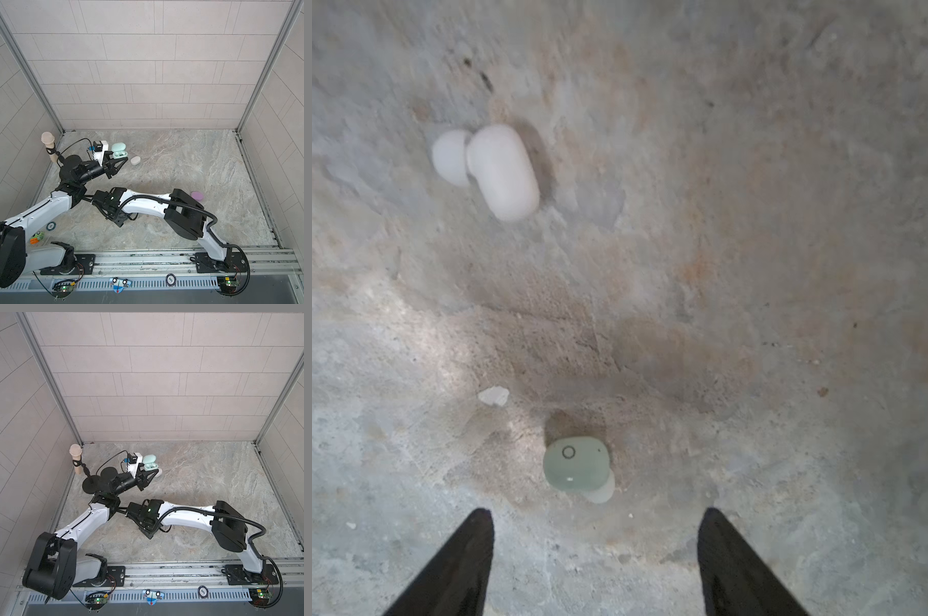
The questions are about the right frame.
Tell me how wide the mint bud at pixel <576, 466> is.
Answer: 1.0 in
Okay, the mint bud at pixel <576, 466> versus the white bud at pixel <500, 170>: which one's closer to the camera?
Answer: the white bud
